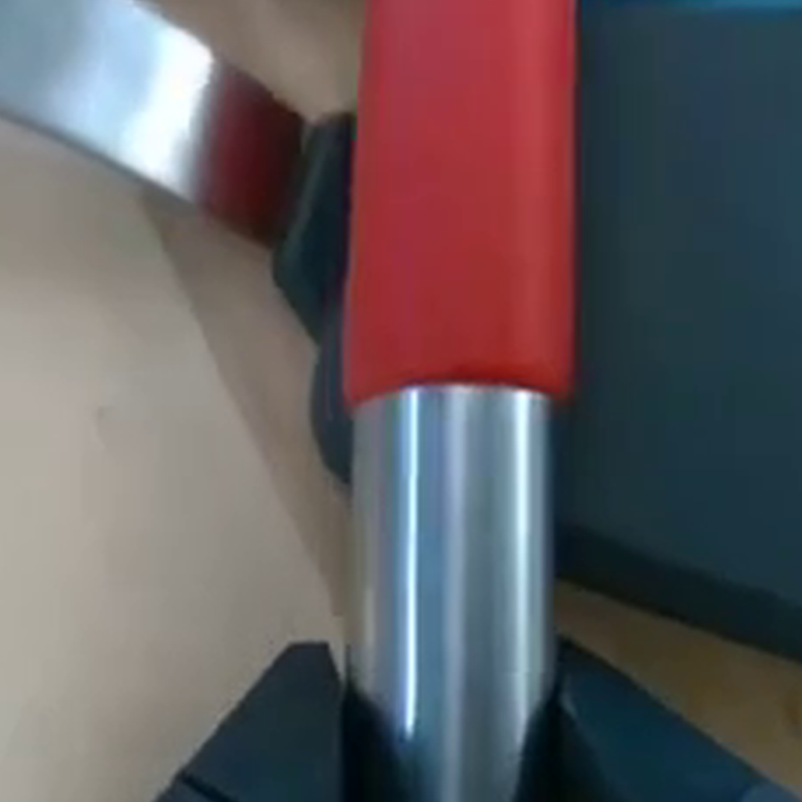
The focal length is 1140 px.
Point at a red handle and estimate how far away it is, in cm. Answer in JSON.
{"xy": [460, 176], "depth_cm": 8.9}
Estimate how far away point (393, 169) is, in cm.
9.1
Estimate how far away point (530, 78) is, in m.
0.090
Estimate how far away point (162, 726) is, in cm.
10.8
